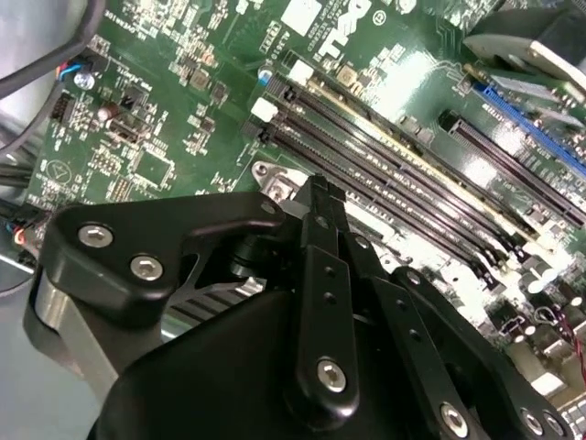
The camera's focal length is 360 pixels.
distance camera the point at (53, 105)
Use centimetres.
15.2 cm

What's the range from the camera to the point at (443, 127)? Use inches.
6.4 in

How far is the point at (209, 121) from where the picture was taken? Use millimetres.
167 mm

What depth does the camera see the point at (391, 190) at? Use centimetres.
17.7 cm

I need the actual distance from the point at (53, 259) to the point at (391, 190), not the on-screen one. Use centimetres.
14.5 cm

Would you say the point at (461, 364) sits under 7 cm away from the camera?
No

